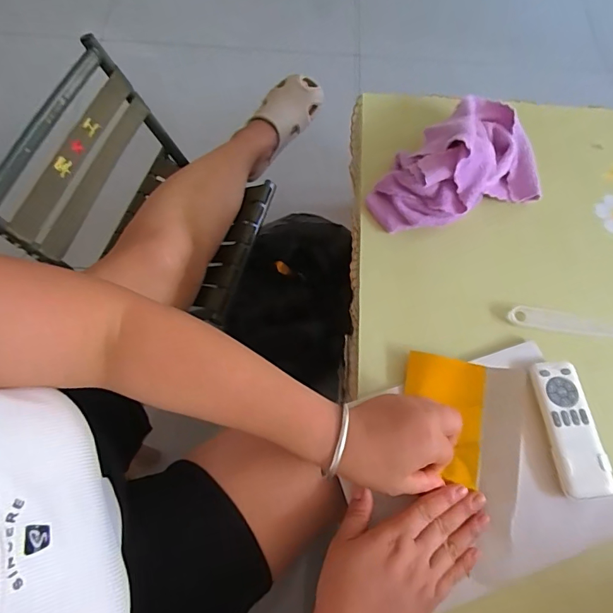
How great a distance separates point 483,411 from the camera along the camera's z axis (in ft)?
1.404

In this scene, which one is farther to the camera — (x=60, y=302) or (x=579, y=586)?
(x=579, y=586)

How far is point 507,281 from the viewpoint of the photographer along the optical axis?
0.512 m

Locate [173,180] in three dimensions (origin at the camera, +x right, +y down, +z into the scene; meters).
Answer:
(-0.225, -0.214, 0.751)

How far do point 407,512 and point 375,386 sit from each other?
0.406ft

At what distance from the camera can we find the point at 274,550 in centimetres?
42.0

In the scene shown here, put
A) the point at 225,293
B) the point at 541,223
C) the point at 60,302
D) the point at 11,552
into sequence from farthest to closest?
the point at 225,293 → the point at 541,223 → the point at 60,302 → the point at 11,552

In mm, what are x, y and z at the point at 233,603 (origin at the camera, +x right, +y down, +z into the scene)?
(-73, 296, 448)

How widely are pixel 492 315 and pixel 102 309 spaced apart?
394mm

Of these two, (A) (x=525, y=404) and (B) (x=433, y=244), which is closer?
(A) (x=525, y=404)

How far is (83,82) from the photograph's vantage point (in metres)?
0.688

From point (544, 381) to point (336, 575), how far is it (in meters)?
0.270

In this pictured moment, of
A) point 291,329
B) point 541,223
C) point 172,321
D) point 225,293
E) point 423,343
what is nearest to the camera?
point 172,321

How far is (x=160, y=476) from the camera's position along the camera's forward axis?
20.13 inches

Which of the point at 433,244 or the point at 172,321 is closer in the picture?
the point at 172,321

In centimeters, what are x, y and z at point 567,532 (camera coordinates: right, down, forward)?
(23.3, 20.2, 40.2)

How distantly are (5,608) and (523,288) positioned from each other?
523mm

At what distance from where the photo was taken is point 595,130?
2.005 ft

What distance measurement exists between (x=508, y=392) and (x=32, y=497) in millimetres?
394

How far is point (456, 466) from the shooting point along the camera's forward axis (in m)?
0.421

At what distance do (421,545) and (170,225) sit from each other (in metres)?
0.495

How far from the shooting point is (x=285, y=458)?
16.51 inches

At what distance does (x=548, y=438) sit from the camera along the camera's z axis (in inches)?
16.58
